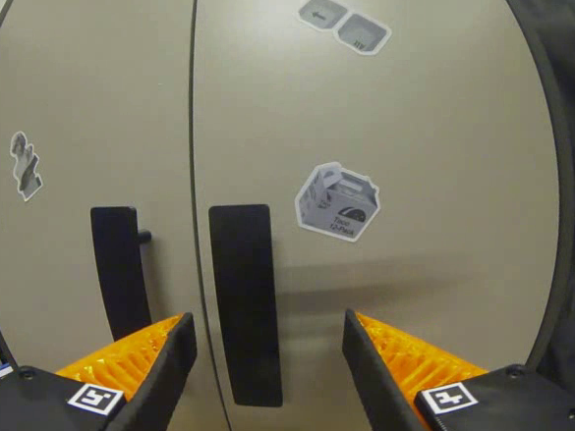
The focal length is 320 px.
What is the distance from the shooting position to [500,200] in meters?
0.178

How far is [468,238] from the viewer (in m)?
0.182

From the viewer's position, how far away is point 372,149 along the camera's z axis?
0.182m

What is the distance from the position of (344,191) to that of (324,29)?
0.125 metres

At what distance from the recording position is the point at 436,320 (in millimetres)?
189

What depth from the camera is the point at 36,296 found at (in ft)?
0.694

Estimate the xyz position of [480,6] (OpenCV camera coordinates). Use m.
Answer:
(0.159, -0.181, 0.161)

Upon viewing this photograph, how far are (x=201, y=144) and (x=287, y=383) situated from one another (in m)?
0.198

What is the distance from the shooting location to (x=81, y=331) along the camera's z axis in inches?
8.27

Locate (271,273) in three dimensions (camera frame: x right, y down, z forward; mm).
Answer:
(-8, 35, 164)

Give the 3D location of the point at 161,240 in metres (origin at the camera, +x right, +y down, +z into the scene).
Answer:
(-0.083, 0.020, 0.197)

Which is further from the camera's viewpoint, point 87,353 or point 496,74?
point 87,353

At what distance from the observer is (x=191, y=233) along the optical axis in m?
0.196

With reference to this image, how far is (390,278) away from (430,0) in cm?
22.9

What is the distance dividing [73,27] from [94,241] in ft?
0.774

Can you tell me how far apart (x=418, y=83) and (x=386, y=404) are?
19.7 centimetres

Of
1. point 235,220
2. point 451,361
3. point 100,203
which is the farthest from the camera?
point 100,203

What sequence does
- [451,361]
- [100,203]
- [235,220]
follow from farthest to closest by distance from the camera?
[100,203] → [235,220] → [451,361]

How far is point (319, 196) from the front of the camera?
0.615 feet

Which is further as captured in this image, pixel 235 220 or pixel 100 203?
pixel 100 203

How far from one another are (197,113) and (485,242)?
216mm

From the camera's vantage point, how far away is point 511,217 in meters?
0.179

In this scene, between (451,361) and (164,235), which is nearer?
(451,361)
